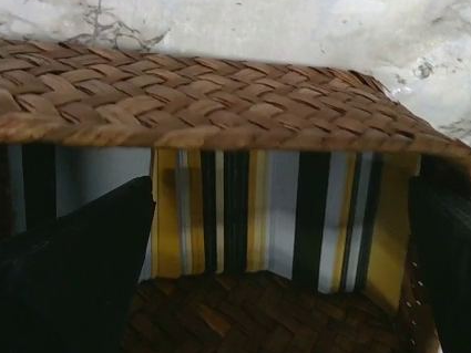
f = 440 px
**Question:** side-to-side offset of the woven tray at pixel (207, 332) from fingertips
Use centimetres. A rough figure will do.
**Answer:** left 3

